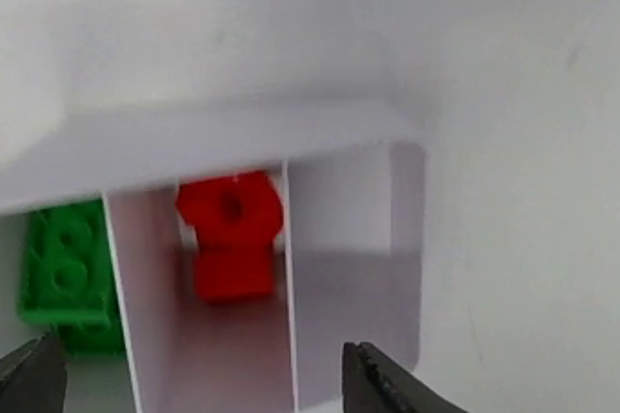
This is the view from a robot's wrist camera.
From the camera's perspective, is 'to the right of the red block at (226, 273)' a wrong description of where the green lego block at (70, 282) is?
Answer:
Yes
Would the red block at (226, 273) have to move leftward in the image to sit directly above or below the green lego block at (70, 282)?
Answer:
Yes
